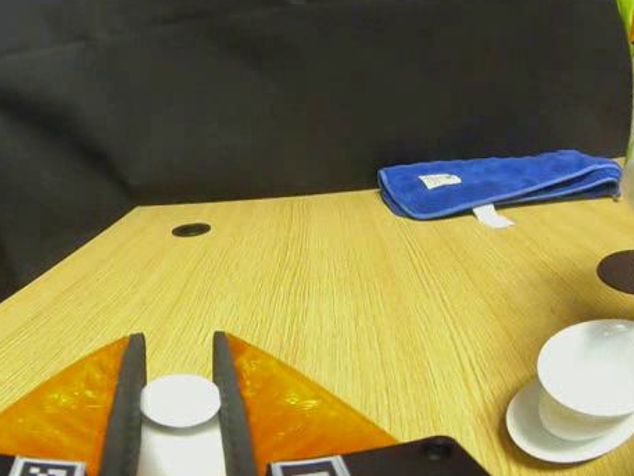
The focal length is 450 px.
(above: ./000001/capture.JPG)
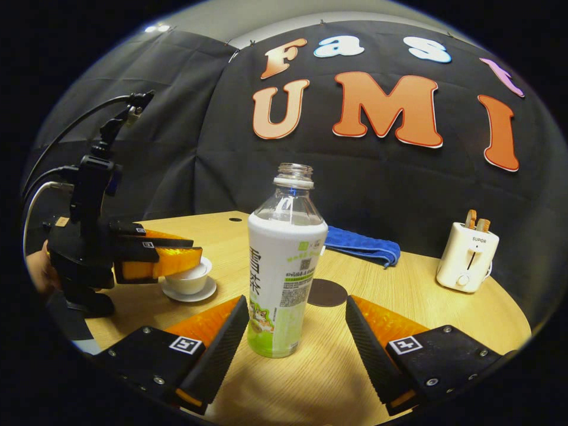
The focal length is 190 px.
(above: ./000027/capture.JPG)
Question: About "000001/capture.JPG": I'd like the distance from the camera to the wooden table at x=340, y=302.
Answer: The distance between the lens and the wooden table at x=340, y=302 is 41.5cm.

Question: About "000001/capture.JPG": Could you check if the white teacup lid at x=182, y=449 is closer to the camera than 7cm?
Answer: no

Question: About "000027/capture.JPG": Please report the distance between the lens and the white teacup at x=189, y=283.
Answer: Measured from the camera, the white teacup at x=189, y=283 is 24.3cm away.

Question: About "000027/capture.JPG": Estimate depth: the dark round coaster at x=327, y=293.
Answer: The distance between the camera and the dark round coaster at x=327, y=293 comes out to 31.7cm.

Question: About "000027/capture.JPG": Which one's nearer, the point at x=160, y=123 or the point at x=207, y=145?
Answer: Of the point at x=207, y=145 and the point at x=160, y=123, the one nearer the lens is the point at x=160, y=123.

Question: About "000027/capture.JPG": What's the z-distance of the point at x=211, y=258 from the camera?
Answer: Measured from the camera, the point at x=211, y=258 is 42.3cm away.

